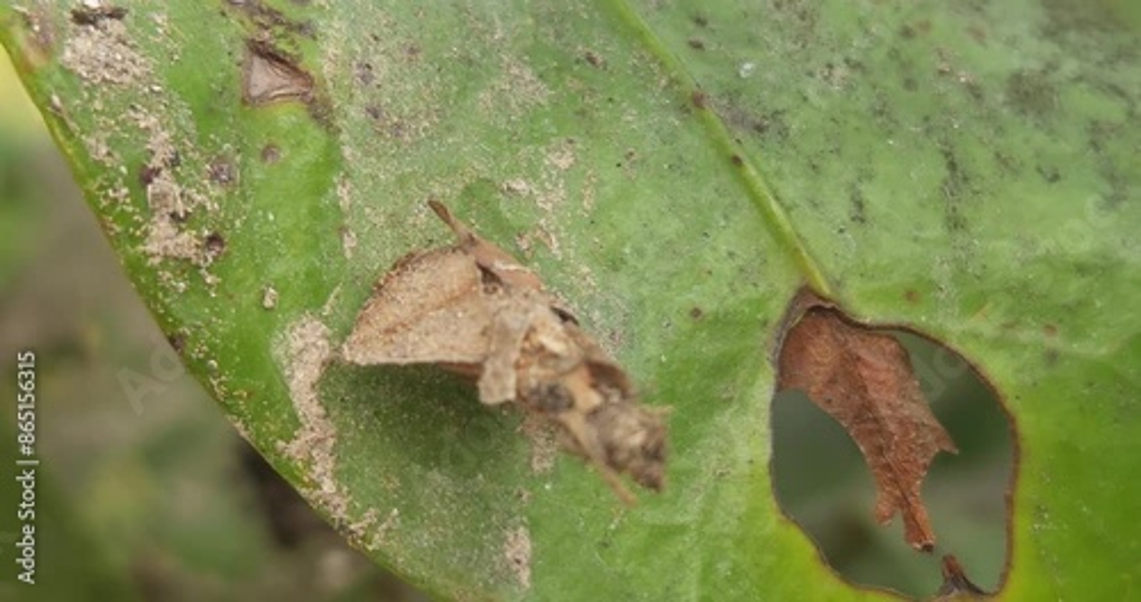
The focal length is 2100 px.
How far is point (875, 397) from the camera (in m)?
0.167
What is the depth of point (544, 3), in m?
0.168
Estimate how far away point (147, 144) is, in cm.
14.7
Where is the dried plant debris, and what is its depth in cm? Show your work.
Location: (512, 350)
Endpoints: (389, 272), (665, 454)
Apparent size = sqrt((665 - 389)^2 + (454 - 272)^2) = 331 px
Real size ≈ 2.3 cm
Distance from the camera = focal length * real size / apparent size = 2100 * 2.3 / 331 = 14.6 cm
